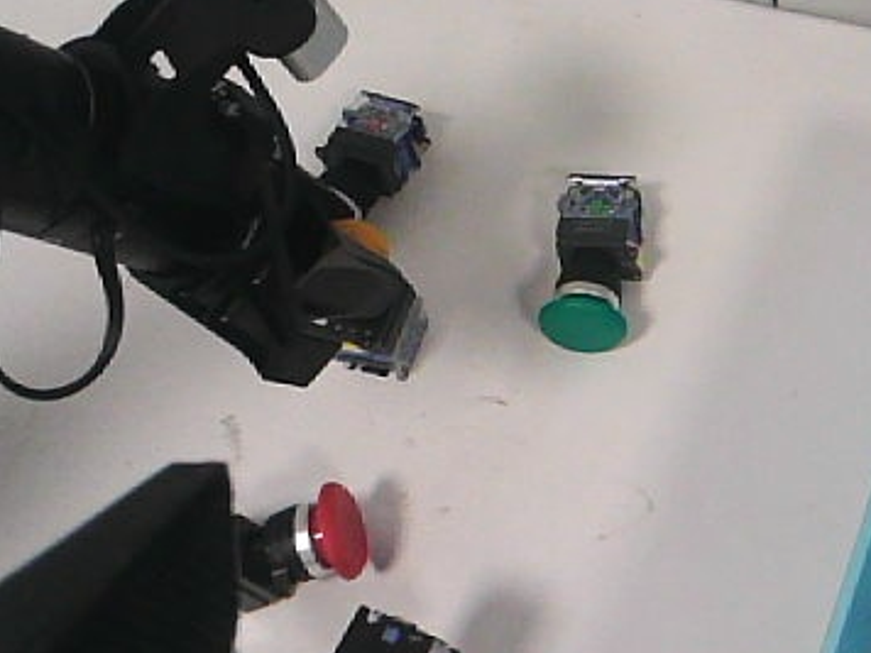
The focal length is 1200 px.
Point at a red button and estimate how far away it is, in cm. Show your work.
Pixel: (341, 546)
Endpoints: (326, 486), (349, 578)
Apparent span = sqrt((349 - 326)**2 + (578 - 486)**2) = 95 px
True span ~ 3.6 cm
Distance = focal length * true span / apparent span = 1200 * 3.6 / 95 = 45.5 cm
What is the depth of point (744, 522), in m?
0.482
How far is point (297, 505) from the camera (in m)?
0.472
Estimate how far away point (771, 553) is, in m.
0.474
